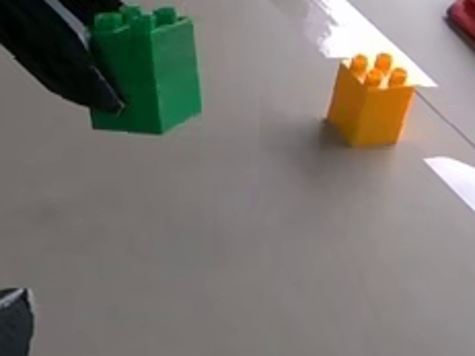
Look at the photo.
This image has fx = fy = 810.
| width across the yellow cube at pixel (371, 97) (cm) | 4 |
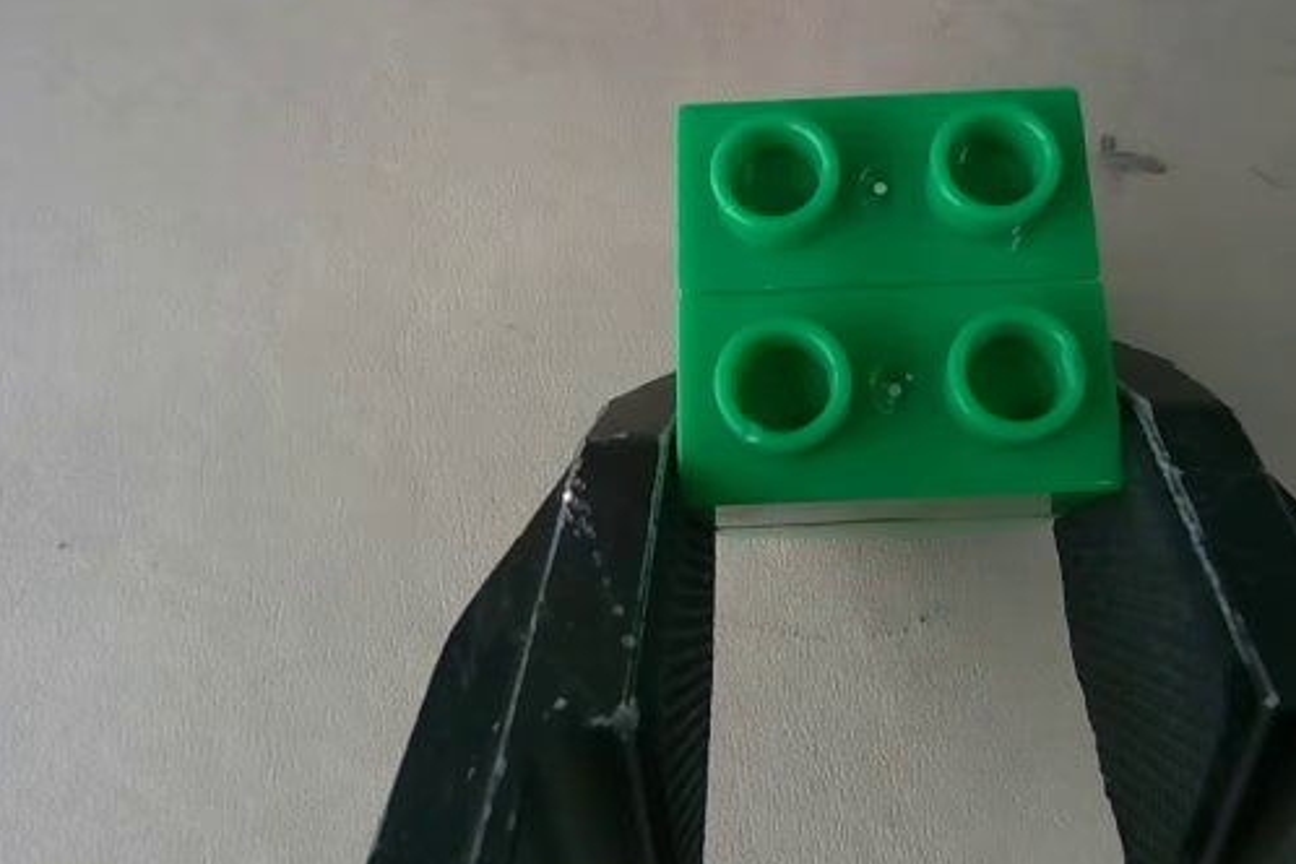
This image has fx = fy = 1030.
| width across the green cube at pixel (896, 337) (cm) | 3 |
